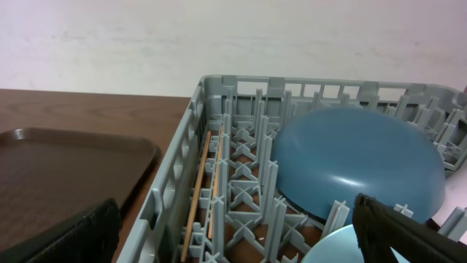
In this image, the chopstick at (193, 208) sits on the gripper's left.
Counting only the direction the gripper points, the chopstick at (193, 208) is ahead of the jaw tips by fifteen centimetres.
